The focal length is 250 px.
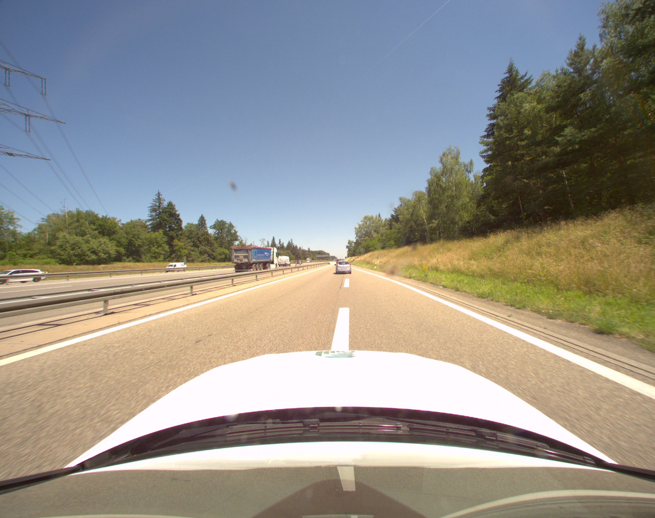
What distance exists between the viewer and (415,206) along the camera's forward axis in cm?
5342

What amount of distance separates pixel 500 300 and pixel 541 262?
4000 mm

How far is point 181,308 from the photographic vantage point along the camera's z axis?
319 inches

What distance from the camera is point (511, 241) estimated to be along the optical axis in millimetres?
14495

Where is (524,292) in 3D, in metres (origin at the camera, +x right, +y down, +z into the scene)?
(6.65, 1.20, 8.45)

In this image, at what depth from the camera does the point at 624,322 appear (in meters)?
4.77

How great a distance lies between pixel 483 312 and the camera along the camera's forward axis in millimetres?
6781

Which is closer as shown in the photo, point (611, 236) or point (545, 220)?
point (611, 236)

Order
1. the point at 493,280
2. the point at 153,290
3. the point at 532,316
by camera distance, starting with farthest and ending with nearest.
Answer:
the point at 493,280
the point at 153,290
the point at 532,316

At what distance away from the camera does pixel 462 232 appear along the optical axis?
34.7m

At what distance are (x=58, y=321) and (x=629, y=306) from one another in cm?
1401

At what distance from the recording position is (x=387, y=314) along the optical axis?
6841mm

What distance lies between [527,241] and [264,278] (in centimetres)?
1855

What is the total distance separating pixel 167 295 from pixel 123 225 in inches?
3495

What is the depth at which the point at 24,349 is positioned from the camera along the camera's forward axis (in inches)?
171

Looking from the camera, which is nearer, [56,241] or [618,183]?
[618,183]

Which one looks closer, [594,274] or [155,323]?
[155,323]

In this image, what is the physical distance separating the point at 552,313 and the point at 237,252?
2802 cm

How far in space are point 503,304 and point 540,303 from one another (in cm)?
94

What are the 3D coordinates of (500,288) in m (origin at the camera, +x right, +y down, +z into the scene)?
(6.58, 1.20, 9.58)

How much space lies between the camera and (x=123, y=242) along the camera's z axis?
74.6 m

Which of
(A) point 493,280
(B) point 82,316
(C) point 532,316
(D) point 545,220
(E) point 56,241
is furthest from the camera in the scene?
(E) point 56,241

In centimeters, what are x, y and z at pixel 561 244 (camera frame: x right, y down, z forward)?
(969, -52, 1033)
